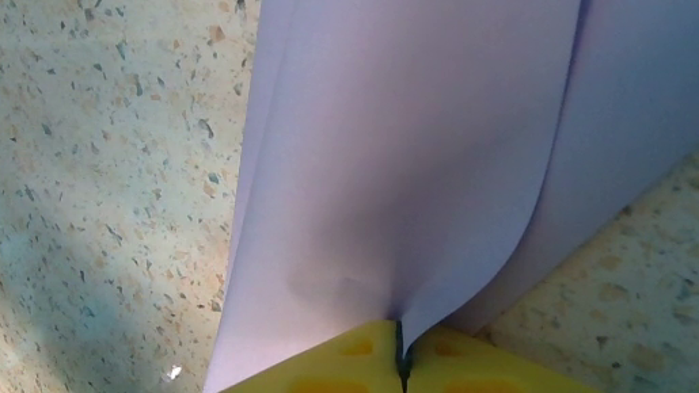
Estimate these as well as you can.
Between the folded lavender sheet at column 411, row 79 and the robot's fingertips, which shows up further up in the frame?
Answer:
the folded lavender sheet at column 411, row 79
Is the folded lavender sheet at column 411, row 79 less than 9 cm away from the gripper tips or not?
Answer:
yep
